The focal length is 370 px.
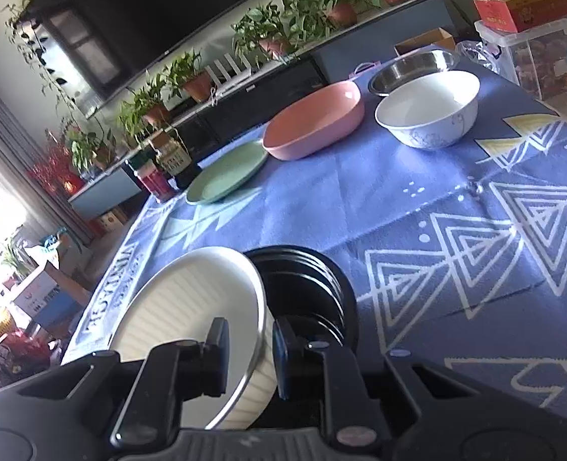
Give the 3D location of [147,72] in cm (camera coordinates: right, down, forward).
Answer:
(-66.9, -80.1, 166.8)

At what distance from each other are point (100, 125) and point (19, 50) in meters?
0.75

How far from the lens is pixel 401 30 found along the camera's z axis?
50.57 inches

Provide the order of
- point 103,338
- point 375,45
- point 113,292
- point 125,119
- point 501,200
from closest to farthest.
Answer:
point 501,200
point 103,338
point 113,292
point 375,45
point 125,119

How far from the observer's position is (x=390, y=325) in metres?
0.18

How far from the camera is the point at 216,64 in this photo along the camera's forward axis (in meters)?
1.66

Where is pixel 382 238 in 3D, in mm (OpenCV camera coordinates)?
(63, 5, 233)

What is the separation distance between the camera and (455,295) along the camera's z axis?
0.17 metres

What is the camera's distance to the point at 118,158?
1990 millimetres

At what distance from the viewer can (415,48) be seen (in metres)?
1.27

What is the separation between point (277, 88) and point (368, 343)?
1.53m

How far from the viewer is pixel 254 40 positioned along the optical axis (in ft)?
4.67

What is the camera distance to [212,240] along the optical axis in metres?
0.36

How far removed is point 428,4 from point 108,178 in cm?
188.3

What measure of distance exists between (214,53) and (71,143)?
3.325 ft

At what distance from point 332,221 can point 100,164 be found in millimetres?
2063

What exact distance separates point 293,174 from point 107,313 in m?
0.25

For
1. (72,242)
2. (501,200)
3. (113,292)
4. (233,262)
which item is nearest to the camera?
(233,262)

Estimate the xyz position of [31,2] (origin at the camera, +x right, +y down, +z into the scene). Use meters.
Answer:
(-1.367, -1.302, 1.439)

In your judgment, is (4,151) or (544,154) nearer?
(544,154)

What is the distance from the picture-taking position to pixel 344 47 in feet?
4.51

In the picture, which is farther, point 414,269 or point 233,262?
point 414,269

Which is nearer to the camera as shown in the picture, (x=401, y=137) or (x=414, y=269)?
(x=414, y=269)
